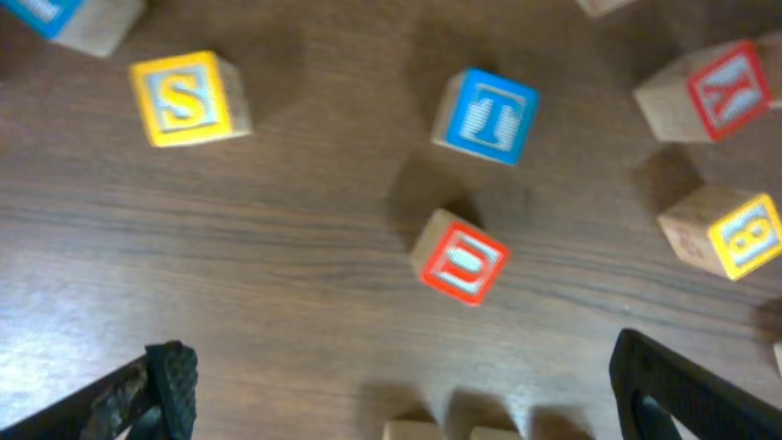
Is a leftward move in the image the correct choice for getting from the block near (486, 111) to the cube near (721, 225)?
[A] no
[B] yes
[A] no
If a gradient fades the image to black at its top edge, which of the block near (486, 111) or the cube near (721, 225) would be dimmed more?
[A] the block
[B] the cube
[A] the block
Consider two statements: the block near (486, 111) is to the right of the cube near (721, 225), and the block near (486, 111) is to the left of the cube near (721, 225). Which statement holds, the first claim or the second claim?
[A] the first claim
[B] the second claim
[B] the second claim
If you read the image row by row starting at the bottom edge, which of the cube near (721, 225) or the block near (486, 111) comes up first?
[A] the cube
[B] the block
[A] the cube
